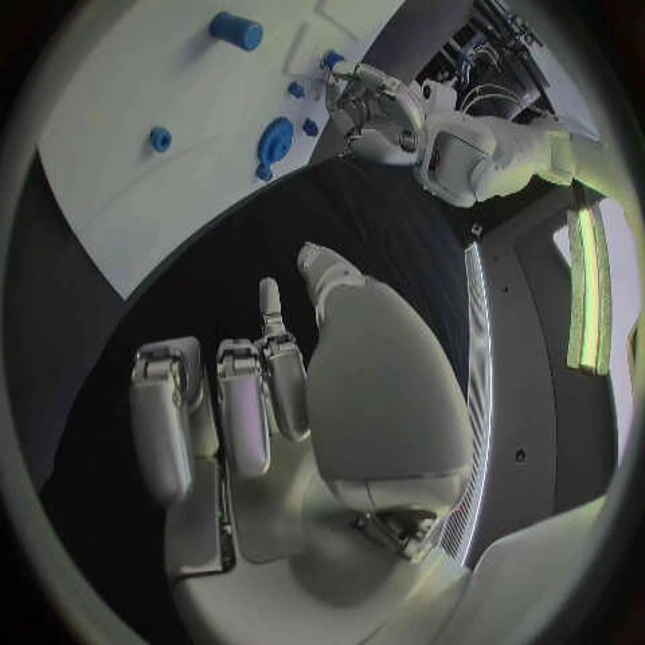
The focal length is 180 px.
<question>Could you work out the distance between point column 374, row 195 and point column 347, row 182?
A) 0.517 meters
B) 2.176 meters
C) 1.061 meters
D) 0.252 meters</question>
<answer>D</answer>
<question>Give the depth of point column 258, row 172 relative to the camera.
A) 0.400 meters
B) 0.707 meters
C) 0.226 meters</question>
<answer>C</answer>
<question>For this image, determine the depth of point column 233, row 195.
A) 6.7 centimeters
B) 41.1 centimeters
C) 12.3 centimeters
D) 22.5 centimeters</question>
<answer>D</answer>
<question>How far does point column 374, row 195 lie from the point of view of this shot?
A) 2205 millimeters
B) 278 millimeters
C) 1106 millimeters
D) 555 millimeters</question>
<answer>C</answer>
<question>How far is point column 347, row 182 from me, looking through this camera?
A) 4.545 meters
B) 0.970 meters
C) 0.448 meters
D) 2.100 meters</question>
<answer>B</answer>
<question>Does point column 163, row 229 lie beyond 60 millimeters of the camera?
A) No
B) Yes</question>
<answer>B</answer>
